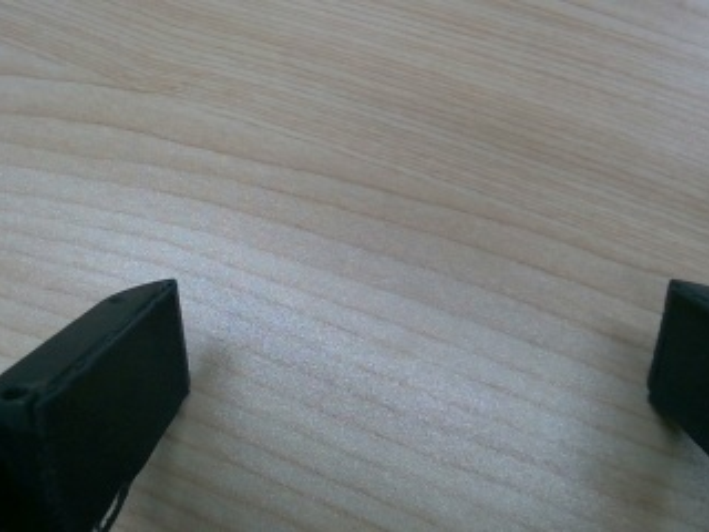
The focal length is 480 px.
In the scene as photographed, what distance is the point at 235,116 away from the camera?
0.427 feet

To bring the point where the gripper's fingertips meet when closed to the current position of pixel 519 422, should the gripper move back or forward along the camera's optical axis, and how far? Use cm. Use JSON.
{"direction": "back", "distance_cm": 1.9}

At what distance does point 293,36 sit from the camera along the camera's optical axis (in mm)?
143

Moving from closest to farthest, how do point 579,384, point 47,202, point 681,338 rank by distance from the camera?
1. point 681,338
2. point 579,384
3. point 47,202

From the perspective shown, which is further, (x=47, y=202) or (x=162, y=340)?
(x=47, y=202)

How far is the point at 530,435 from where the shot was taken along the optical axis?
0.092 m

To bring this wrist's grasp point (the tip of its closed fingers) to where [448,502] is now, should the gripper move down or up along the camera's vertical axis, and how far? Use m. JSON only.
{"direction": "down", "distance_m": 0.037}

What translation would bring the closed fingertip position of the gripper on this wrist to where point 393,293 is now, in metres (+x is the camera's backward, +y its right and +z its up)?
(0.006, -0.005, 0.000)

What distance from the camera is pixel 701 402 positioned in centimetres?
7.2

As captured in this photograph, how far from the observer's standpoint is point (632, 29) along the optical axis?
0.460 feet

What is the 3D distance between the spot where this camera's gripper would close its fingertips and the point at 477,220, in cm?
2.3

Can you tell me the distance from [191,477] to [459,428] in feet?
0.170

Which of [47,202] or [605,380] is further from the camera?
[47,202]

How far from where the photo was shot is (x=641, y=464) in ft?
0.291

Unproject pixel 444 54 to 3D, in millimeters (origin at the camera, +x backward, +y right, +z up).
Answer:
(-138, 26, 61)

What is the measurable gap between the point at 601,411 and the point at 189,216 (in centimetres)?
10.0

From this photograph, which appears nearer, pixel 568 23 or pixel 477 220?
pixel 477 220

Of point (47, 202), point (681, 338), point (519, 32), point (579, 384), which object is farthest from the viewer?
point (519, 32)

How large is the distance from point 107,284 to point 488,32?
125 mm

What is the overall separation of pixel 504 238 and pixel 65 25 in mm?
144

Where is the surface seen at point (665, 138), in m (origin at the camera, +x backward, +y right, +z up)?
(-0.122, 0.082, 0.033)

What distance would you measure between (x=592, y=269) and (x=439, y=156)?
1.80 inches

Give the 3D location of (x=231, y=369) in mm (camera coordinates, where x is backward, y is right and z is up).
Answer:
(-100, -25, -21)

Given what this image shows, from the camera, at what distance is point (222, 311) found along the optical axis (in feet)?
0.348

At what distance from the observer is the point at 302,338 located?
10.2 centimetres

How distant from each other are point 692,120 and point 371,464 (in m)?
0.121

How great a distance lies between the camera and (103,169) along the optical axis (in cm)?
12.4
